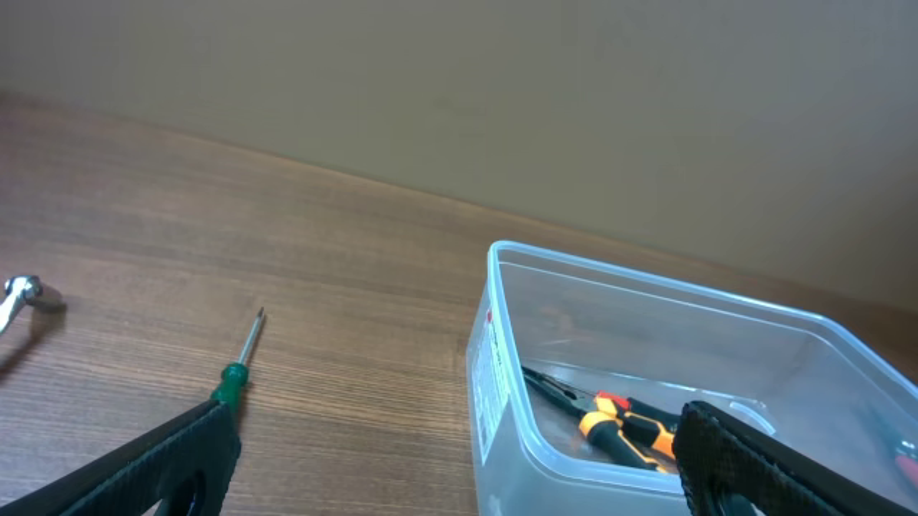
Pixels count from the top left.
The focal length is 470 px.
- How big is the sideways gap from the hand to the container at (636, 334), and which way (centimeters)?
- 14.6 centimeters right
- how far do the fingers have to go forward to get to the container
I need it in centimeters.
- ~24.6 centimeters
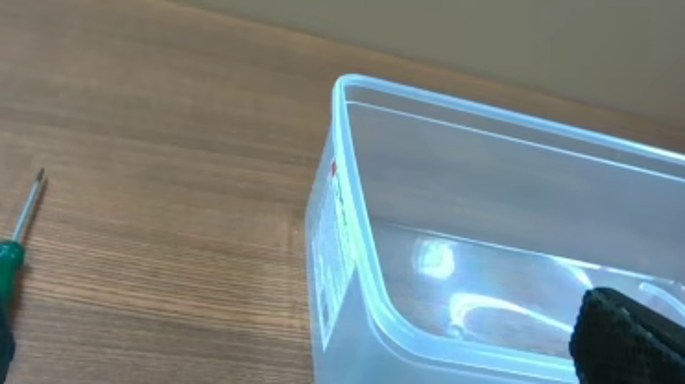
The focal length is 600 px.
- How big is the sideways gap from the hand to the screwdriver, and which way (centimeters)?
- 13.3 centimeters left
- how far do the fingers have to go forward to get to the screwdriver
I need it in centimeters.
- ~14.5 centimeters
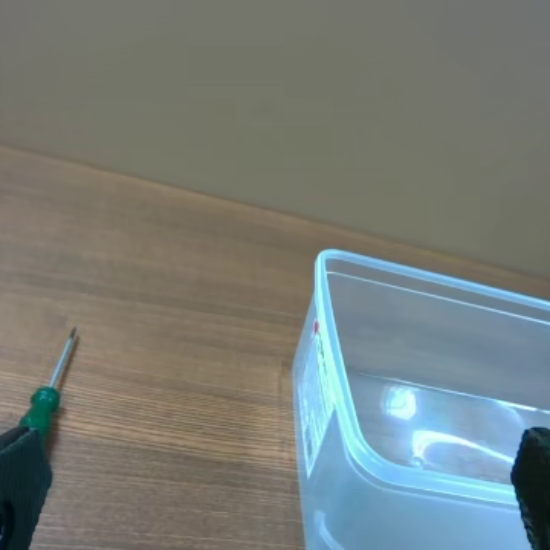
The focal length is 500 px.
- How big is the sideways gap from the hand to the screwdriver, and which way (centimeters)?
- 13.3 centimeters left
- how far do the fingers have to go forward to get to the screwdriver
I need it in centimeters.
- ~14.5 centimeters
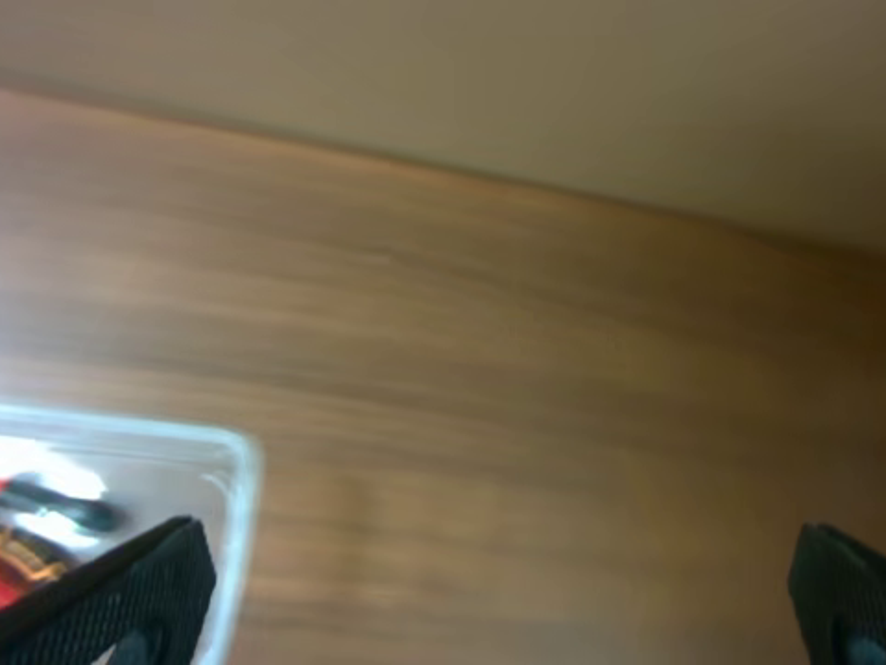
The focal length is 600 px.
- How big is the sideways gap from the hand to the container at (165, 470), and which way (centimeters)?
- 24.6 centimeters left
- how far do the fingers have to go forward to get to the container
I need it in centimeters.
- ~27.7 centimeters
